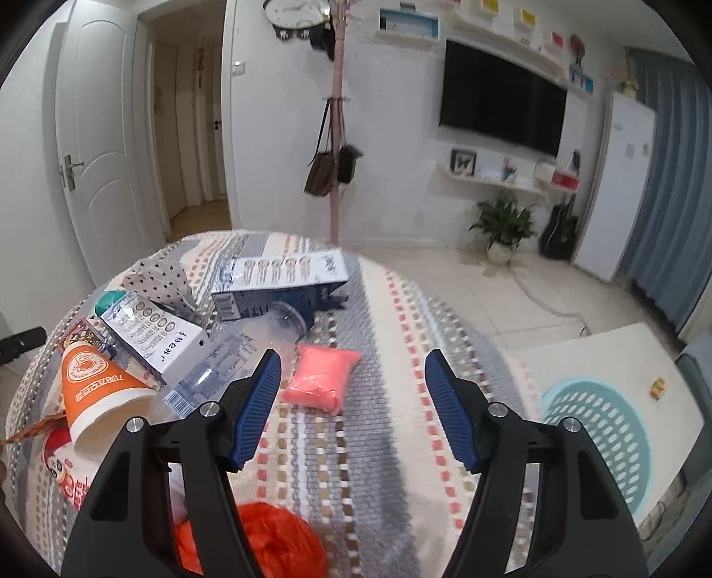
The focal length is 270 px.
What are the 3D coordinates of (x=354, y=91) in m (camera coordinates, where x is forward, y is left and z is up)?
(1.300, 0.009, 1.156)

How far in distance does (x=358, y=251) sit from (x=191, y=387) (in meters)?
1.737

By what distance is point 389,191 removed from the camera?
1690 mm

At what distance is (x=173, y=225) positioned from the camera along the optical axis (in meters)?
2.270

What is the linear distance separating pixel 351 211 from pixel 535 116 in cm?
154.0

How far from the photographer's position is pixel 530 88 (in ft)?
3.961

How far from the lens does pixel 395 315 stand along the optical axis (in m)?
0.265

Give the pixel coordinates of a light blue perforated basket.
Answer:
[600, 431]

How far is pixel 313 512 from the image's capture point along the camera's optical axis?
0.127 meters

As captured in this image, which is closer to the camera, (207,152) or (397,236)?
(397,236)

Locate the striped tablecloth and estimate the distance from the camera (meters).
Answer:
[357, 445], 0.167 meters

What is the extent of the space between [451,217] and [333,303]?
1795mm

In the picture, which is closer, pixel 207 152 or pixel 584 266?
pixel 584 266

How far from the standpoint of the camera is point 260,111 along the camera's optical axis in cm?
130.3

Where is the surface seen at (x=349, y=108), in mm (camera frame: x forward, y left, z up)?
(1360, 43, 1064)

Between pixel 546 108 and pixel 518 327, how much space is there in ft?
5.243

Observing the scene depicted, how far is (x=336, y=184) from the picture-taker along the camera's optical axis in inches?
54.08

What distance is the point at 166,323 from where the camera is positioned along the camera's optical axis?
0.621ft

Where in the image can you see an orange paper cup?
(96, 391)

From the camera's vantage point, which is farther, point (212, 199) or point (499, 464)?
point (212, 199)

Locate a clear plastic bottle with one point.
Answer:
(240, 355)

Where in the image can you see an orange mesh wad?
(275, 537)

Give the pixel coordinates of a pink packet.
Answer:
(321, 379)
